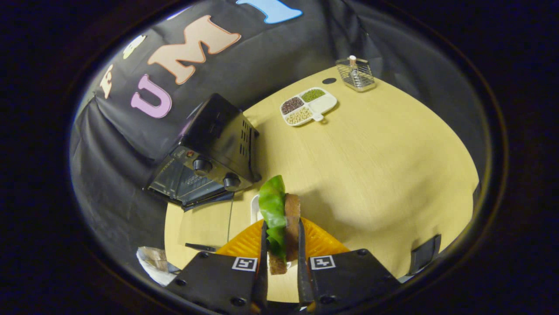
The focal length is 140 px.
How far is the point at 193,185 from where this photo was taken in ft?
1.334

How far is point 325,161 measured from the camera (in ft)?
0.873

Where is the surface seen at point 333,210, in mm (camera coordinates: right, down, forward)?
(84, 88, 213)

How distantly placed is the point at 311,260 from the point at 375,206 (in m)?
0.174

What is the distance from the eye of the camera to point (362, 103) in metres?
0.282

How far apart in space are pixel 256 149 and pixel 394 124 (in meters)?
0.351

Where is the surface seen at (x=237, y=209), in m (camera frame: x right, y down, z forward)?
(-0.109, 0.128, 0.316)

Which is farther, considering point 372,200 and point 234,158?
point 234,158

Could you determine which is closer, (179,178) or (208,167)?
(208,167)

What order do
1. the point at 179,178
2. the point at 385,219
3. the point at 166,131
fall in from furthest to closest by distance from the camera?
the point at 166,131 > the point at 179,178 > the point at 385,219

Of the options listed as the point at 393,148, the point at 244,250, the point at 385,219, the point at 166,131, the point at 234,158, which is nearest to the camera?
the point at 244,250

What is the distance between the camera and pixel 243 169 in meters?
0.286

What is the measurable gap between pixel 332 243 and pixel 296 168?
21.6 centimetres

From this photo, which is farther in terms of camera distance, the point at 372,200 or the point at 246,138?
the point at 246,138

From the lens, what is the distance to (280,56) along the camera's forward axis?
0.427 m

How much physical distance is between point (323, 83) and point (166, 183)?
678 millimetres

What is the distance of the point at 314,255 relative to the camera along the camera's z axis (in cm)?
7.4

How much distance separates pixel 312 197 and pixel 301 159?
0.326 feet

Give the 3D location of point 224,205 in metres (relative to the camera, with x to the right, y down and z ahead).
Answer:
(-0.156, 0.128, 0.345)

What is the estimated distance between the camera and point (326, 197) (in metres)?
0.231

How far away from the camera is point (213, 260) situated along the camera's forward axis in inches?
2.29

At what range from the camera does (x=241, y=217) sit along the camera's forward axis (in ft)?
0.978

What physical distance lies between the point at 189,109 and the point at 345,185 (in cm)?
80.4
